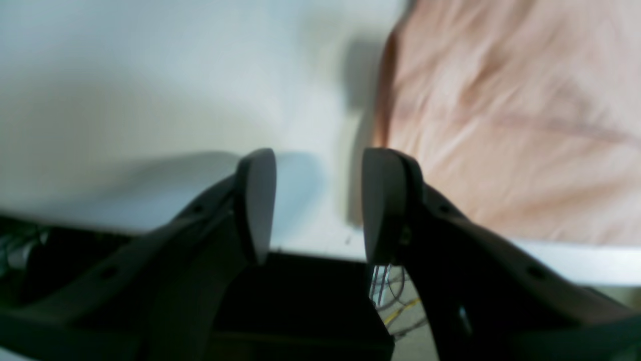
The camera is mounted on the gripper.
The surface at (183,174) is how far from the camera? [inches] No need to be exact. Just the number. 5
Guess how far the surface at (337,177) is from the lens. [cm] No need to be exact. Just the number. 14
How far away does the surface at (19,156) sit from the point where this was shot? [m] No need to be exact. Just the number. 0.12
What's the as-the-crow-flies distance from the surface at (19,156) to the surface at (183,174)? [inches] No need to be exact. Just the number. 3
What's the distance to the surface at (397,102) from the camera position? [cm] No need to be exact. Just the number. 14
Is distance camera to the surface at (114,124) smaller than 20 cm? yes
